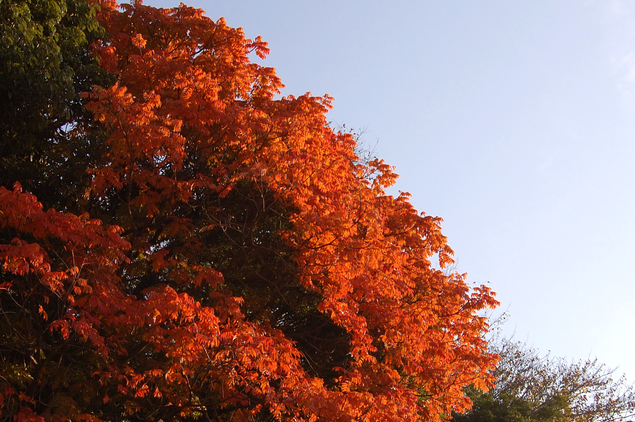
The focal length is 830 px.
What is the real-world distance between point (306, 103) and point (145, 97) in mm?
2390

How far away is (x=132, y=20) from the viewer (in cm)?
1314

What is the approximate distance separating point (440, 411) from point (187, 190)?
17.5 feet

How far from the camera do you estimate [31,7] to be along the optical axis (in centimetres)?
1083

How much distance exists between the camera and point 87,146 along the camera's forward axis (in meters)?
11.0

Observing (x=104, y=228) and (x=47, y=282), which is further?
(x=104, y=228)

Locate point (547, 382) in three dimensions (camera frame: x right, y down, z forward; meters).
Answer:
(6.94, 5.17, 24.65)

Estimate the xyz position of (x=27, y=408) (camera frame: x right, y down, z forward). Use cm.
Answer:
(-321, 219, 911)

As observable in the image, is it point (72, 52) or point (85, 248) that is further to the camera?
point (72, 52)

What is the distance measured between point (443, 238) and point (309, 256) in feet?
10.2

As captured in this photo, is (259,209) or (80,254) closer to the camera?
(80,254)

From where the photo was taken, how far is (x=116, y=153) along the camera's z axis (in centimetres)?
1047

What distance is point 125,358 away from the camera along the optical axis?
10650mm

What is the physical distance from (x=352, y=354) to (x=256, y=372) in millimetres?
1841

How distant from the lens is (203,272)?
1042cm

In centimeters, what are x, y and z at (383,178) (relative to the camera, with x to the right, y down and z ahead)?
(112, -55, 1401)

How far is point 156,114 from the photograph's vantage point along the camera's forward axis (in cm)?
1098

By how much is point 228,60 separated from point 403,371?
540cm

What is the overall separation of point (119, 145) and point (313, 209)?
2.78 m

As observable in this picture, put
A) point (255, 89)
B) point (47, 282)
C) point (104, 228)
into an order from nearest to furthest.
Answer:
point (47, 282)
point (104, 228)
point (255, 89)

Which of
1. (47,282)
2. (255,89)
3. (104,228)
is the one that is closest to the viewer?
(47,282)

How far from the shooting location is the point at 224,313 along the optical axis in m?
10.4

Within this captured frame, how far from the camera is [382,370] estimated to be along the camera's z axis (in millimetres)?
11703
